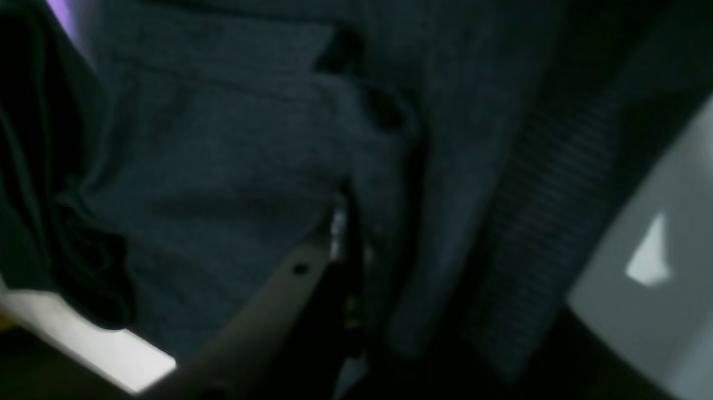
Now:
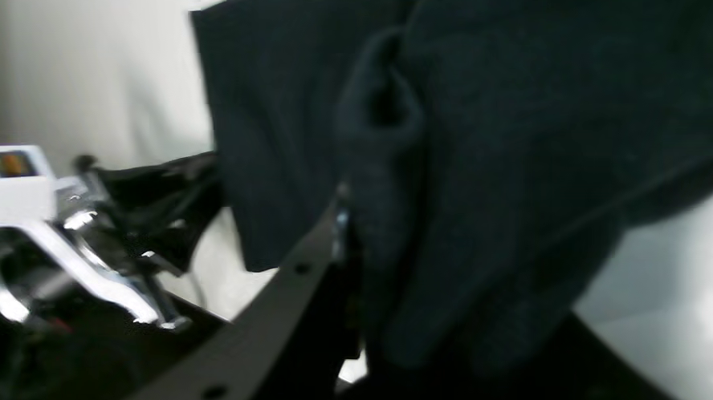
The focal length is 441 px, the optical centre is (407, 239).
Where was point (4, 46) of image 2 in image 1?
out of view
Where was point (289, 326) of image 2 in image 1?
on the gripper
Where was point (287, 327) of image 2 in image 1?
on the gripper
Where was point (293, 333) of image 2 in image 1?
on the gripper
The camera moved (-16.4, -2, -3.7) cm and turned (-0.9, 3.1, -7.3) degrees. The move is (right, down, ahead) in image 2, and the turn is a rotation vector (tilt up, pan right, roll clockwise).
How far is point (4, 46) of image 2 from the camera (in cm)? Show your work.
Same point in image 1: out of view, so can't triangulate
Depth by eye ≈ 52.5 cm
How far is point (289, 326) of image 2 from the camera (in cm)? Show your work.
Same point in image 1: it moves with the camera, so can't triangulate
Depth by eye ≈ 7.0 cm
